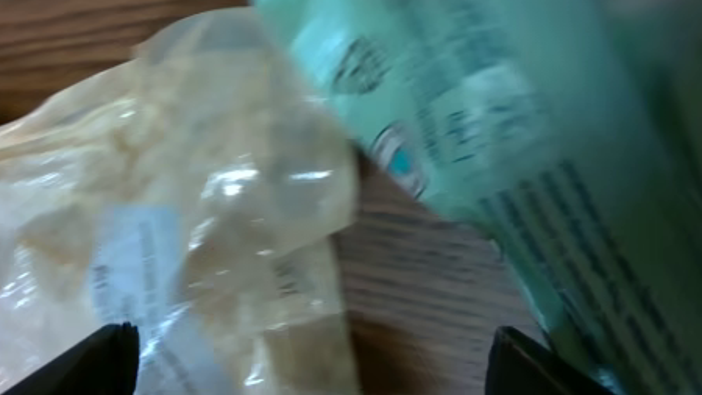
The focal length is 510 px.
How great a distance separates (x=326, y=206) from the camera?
4.34 inches

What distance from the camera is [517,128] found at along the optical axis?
0.269 ft

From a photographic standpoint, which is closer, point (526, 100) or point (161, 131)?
point (526, 100)

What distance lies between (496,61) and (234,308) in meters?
0.086

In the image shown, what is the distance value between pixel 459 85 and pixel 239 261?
6.7cm

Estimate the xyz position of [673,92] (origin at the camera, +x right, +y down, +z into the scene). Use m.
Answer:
(0.049, -0.016, 0.080)

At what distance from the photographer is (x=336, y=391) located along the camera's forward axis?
0.459ft

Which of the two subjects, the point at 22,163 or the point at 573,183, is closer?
the point at 573,183

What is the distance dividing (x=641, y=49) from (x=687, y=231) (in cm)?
3.0

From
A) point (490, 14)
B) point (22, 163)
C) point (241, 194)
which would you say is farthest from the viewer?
point (22, 163)

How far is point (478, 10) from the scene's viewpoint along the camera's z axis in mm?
78

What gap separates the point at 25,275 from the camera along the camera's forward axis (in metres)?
0.153

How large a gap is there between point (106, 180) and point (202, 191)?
0.113 feet

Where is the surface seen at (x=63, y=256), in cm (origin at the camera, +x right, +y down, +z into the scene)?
(-8.5, 1.8, 14.4)

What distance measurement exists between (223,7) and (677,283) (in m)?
0.103

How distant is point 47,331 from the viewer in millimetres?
157

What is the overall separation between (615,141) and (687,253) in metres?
0.023

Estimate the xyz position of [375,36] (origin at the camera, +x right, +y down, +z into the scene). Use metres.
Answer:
(0.004, -0.027, 0.083)

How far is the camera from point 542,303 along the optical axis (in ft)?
0.317

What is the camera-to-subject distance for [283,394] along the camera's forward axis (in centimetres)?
13.7

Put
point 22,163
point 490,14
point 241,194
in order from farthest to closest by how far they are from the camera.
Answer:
point 22,163 > point 241,194 > point 490,14

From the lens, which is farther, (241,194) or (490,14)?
(241,194)

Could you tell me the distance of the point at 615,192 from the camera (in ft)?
0.277
